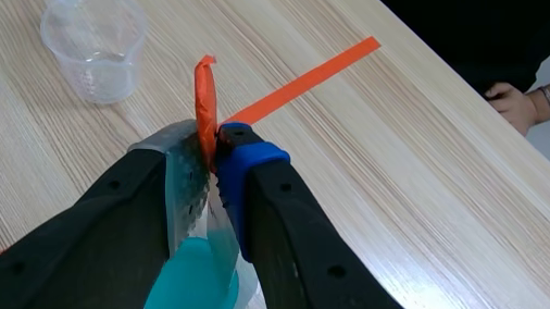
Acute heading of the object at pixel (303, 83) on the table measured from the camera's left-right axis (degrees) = 39
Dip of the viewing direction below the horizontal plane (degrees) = 62
